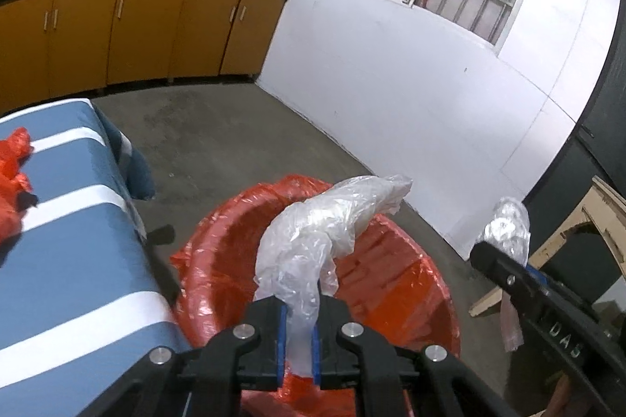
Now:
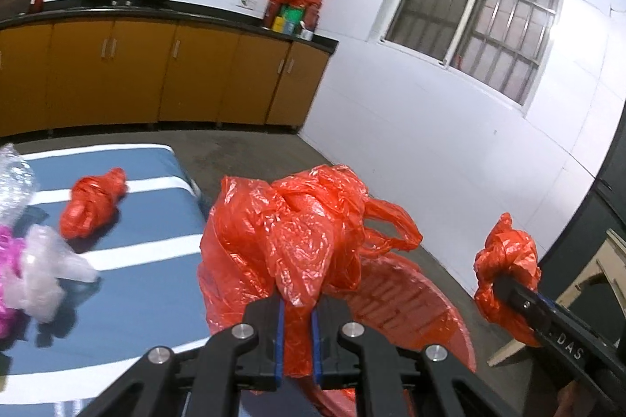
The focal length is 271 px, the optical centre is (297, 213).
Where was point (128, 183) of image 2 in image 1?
[32, 143]
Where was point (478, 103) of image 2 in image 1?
[445, 41]
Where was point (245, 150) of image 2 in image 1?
[198, 103]
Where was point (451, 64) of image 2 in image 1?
[415, 3]
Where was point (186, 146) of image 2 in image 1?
[136, 106]
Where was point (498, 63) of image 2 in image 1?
[467, 3]
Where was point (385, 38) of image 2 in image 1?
out of view
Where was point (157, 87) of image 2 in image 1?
[103, 50]
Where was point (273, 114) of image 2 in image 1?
[227, 64]
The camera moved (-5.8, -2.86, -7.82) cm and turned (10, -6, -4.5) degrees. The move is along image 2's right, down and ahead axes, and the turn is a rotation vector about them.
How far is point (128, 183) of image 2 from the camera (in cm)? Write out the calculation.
In image 1: (32, 143)
Lens distortion: too large to triangulate
Depth by eye ~ 33.9 cm
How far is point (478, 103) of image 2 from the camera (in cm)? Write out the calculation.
In image 1: (445, 41)
Lens distortion: too large to triangulate
Depth by eye ~ 108.9 cm
